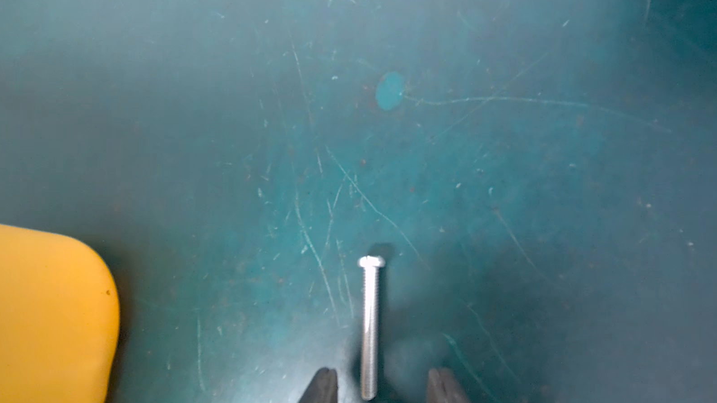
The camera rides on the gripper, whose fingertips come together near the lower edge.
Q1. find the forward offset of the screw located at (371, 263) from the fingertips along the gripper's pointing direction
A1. About 2.6 cm.

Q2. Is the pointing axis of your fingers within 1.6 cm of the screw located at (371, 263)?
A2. No.

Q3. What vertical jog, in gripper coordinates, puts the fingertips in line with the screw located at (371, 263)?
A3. 2.7 cm up.

